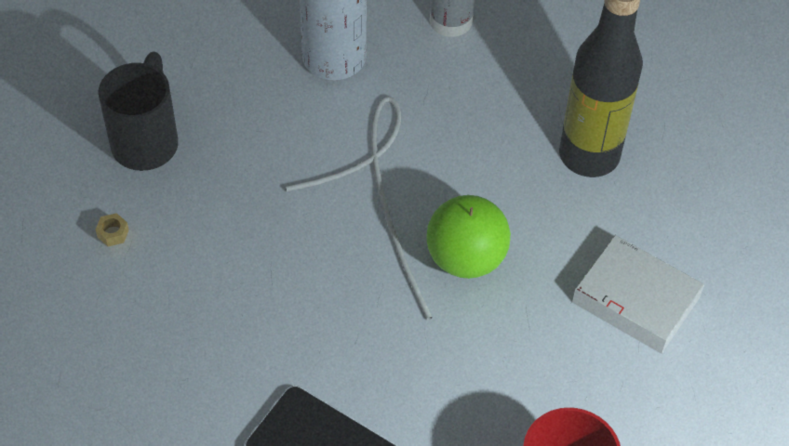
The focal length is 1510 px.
Input: Work out how far the bottle seen at (602, 92) is from the box seen at (637, 294).
[A] 0.3 m
[B] 0.2 m
[C] 1.0 m
[D] 0.6 m
Output: B
Input: How much distance separates the camera from the bottle seen at (602, 92)?
[A] 1.3 m
[B] 0.6 m
[C] 2.0 m
[D] 0.9 m
Output: A
Input: I want to know how far the box seen at (637, 294) is from the camera.
[A] 1.3 m
[B] 6.1 m
[C] 2.9 m
Output: A
Input: Let me know the depth of the nut seen at (109, 223).
[A] 0.9 m
[B] 1.4 m
Output: B
Input: What's the distance to pixel (451, 21) from the camera position?
[A] 0.9 m
[B] 0.5 m
[C] 1.5 m
[D] 0.3 m
Output: C
Input: Between pixel (639, 326) and pixel (640, 24), which is at greater depth?
[A] pixel (640, 24)
[B] pixel (639, 326)
Output: A
Input: Estimate the camera's range to pixel (413, 282).
[A] 0.3 m
[B] 1.4 m
[C] 0.8 m
[D] 0.5 m
Output: B
